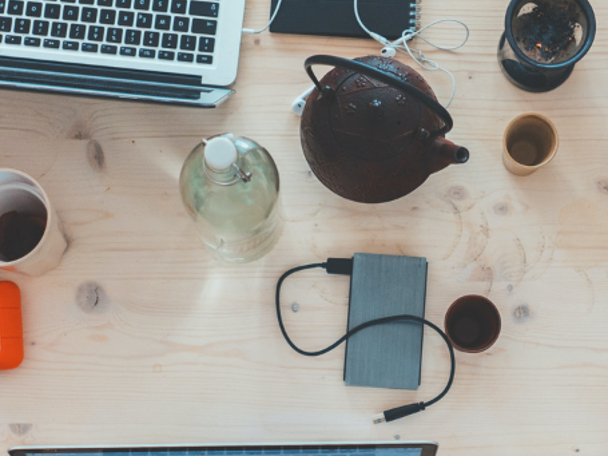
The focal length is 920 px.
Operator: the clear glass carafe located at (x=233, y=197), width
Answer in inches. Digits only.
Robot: 4
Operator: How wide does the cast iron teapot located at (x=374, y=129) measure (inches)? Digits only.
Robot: 6
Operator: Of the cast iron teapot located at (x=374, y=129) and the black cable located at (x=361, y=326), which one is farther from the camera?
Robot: black cable
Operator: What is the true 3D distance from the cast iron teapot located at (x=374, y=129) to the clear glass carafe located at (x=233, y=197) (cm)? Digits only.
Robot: 16
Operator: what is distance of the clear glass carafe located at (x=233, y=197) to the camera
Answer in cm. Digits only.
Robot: 86
